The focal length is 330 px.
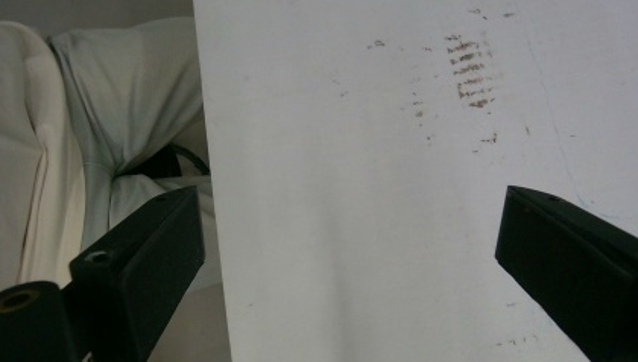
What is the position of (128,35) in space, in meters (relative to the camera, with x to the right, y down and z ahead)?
(-0.254, -0.194, 0.436)

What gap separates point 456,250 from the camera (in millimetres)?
268

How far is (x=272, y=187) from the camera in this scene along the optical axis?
0.903ft

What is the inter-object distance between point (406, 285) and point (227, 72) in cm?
23.6

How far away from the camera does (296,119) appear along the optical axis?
285 mm

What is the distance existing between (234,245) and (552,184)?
0.27 metres

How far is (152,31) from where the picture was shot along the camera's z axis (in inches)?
17.43

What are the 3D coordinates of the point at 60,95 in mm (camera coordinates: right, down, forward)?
(-307, -102, 388)

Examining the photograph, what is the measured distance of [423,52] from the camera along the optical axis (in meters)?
0.30

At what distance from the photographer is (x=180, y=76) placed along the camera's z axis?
1.467 feet

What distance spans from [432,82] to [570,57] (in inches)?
5.16

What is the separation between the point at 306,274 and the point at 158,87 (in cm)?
33.6

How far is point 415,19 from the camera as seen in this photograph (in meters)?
0.30

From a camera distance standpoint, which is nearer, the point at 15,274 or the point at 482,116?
the point at 482,116

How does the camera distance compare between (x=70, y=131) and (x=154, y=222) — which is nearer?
(x=154, y=222)

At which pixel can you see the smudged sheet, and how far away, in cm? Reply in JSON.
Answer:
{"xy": [354, 187], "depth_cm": 27.6}

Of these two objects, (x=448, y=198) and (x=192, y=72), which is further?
(x=192, y=72)

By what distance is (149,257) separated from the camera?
0.07 metres
